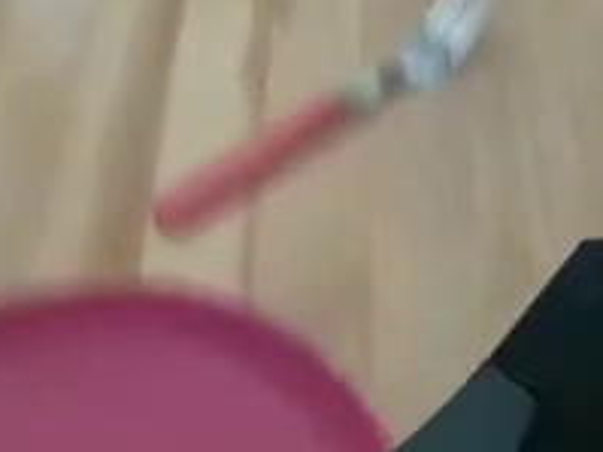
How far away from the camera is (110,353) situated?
37.5cm

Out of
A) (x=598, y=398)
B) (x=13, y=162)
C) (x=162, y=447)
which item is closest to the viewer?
(x=598, y=398)

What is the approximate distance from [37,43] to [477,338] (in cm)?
28.5

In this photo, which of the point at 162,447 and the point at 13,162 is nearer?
the point at 162,447

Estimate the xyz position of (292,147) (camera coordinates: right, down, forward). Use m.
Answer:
(-0.002, -0.035, 0.438)

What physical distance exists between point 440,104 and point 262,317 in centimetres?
14.3

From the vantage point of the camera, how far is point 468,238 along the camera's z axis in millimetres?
390

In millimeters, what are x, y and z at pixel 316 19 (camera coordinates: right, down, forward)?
(8, -103, 493)

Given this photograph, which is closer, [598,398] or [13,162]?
[598,398]

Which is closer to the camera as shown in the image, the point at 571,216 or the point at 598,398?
the point at 598,398

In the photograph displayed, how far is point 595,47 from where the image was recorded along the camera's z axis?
17.36 inches

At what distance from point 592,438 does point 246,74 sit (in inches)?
16.81

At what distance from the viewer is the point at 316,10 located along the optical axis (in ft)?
1.63

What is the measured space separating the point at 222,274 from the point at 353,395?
0.323 ft

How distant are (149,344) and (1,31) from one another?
0.780 ft

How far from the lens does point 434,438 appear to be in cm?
6.5

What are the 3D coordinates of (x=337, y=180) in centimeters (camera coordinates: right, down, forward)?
(1.7, -1.9, 42.3)

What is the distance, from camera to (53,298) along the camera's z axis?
378 millimetres

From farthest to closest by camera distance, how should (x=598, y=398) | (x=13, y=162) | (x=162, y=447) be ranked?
1. (x=13, y=162)
2. (x=162, y=447)
3. (x=598, y=398)

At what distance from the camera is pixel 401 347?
36.7cm

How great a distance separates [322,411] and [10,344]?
118 mm

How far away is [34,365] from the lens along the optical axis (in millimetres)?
380

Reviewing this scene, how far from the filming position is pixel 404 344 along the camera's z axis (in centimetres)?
36.6
